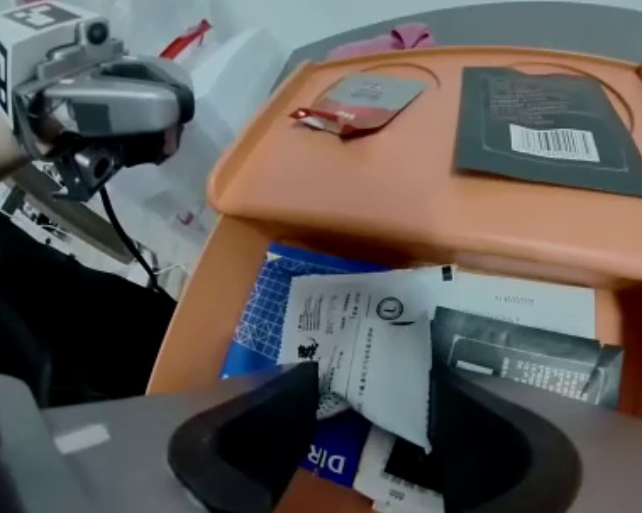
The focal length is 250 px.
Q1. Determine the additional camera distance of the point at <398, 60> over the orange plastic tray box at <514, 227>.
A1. 7.3 cm.

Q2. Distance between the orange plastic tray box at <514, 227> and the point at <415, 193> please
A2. 3.7 cm.

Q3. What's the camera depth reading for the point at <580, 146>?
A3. 6.0 cm.

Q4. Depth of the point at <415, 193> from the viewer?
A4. 8.9 cm.

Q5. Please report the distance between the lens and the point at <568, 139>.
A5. 6.3 cm.

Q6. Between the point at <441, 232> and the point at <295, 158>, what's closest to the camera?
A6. The point at <441, 232>.

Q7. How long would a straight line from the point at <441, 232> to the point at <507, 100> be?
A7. 7.5 cm.

